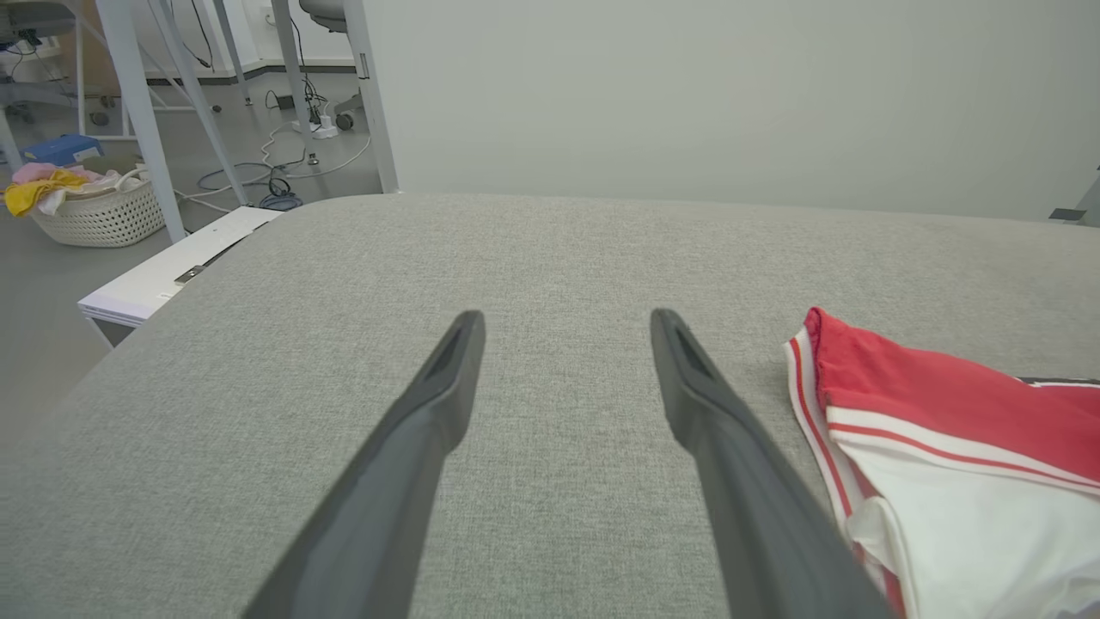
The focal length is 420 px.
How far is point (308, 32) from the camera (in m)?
2.335
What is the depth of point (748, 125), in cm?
62.8
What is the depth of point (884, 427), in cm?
19.9
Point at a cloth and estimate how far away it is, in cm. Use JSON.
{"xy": [956, 452], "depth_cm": 19.8}
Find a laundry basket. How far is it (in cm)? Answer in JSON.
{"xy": [105, 220], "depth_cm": 96.2}
